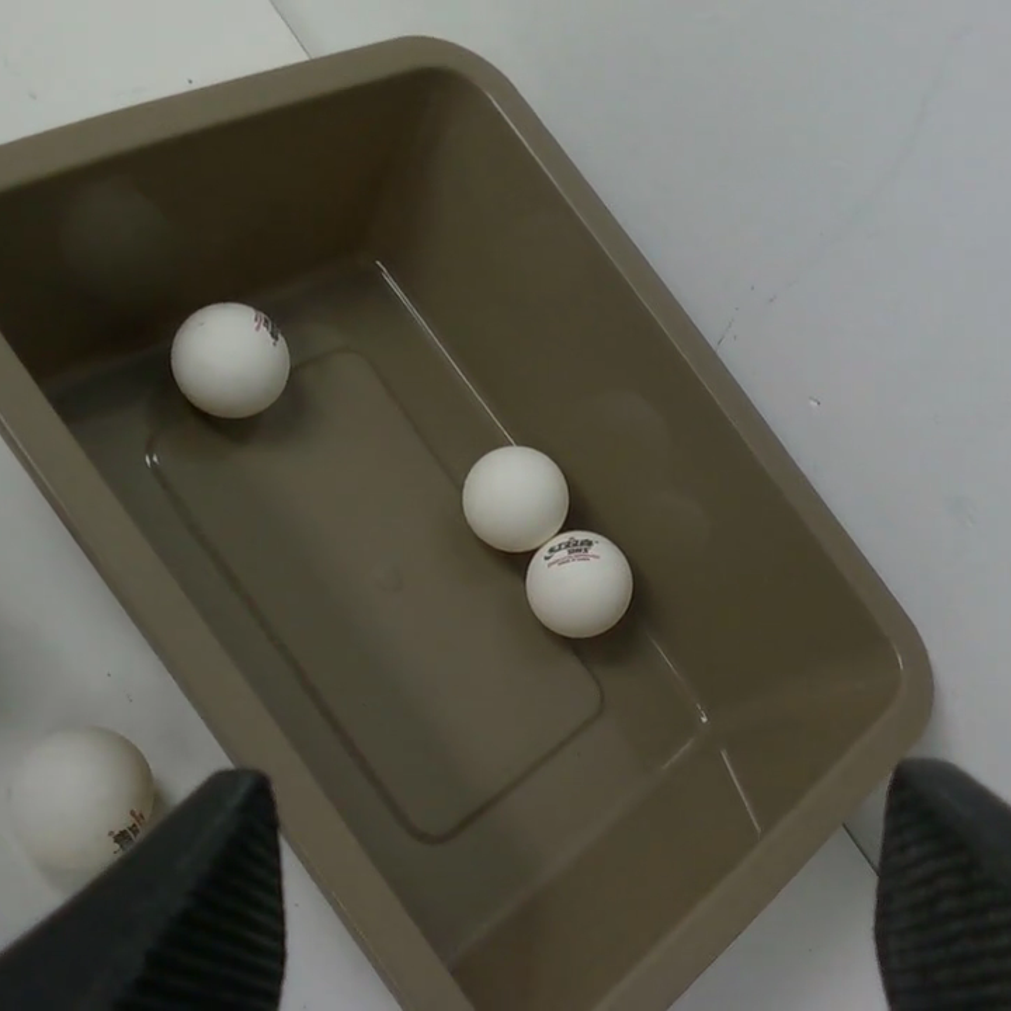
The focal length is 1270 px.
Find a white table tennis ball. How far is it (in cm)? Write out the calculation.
Pixel: (230, 355)
Opposite edges: (172, 360), (288, 360)
Size in pixels = 288 - 172 = 116 px
True size: about 3.9 cm
Distance = focal length * true size / size in pixels = 1270 * 3.9 / 116 = 42.7 cm
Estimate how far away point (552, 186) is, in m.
0.46
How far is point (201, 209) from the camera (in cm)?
42.9
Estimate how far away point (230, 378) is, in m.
0.44
